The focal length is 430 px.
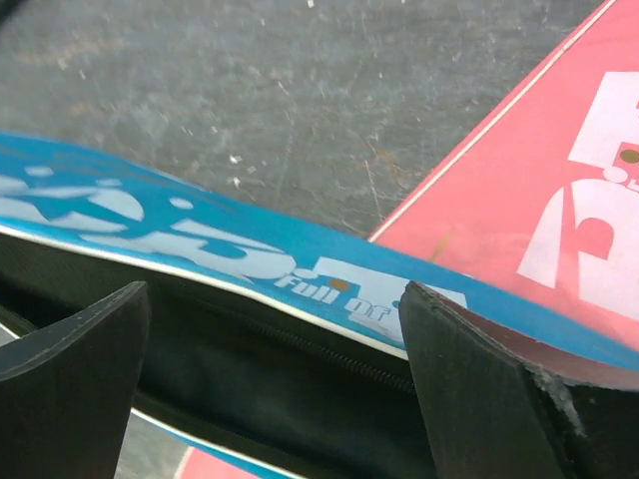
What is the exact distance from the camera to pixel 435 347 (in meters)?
0.118

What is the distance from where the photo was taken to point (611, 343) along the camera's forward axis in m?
0.250

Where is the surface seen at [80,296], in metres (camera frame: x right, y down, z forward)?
(-0.126, 0.030, 0.216)

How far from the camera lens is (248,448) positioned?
20.7 centimetres

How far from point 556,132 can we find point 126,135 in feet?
1.293

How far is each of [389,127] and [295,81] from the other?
11.2 cm

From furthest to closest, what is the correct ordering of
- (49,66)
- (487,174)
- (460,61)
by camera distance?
(49,66) > (460,61) > (487,174)

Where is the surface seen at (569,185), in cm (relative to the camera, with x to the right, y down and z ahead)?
(16.2, -3.6, 29.7)

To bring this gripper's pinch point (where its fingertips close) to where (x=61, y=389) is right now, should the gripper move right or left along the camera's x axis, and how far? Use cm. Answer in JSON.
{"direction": "left", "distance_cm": 3.7}

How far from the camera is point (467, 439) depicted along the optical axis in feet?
0.324

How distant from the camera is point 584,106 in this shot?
1.051ft

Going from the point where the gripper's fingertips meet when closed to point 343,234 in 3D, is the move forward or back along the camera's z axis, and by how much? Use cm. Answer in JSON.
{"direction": "forward", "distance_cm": 18.6}

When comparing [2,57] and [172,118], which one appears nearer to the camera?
[172,118]

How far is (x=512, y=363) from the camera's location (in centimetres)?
8.2

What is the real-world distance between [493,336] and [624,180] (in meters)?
0.253

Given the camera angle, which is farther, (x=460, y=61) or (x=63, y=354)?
(x=460, y=61)

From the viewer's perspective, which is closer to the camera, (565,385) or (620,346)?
(565,385)

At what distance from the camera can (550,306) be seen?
0.269 m

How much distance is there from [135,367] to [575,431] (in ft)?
0.366

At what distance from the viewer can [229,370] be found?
218 mm

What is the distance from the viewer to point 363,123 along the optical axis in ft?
1.264

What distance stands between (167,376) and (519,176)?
0.861 feet

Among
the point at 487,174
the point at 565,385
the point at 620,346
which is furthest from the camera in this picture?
the point at 487,174

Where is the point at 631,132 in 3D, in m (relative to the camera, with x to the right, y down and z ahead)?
(0.203, -0.070, 0.301)

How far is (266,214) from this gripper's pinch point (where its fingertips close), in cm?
21.7

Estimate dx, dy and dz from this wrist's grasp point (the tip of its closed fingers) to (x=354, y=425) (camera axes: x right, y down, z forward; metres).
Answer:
(0.033, 0.075, 0.066)

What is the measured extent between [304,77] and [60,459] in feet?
1.305
